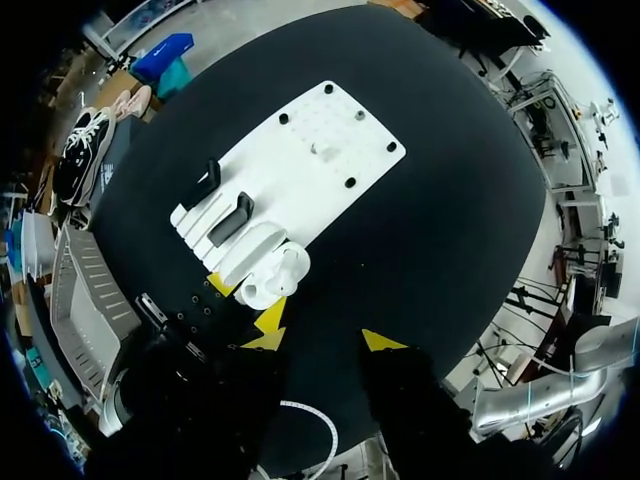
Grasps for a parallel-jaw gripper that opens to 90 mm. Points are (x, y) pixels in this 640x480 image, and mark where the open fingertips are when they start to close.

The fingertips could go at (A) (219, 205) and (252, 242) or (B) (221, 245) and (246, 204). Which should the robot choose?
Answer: A

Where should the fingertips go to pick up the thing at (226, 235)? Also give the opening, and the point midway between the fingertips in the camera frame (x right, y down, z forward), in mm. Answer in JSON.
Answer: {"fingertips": [[224, 209], [248, 234]], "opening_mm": 43, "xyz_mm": [-103, -34, 231]}

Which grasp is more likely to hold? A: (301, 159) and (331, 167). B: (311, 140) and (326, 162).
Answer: B

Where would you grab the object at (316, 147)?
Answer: [[302, 148], [332, 154]]

